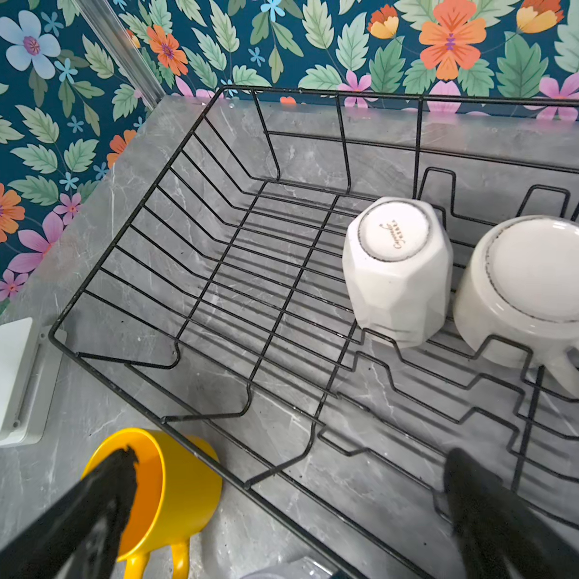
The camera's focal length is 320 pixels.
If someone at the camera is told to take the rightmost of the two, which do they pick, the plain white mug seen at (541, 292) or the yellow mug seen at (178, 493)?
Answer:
The plain white mug
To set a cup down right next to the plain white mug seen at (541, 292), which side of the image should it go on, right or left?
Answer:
Right
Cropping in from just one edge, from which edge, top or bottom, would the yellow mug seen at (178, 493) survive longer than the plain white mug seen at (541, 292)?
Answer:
Top
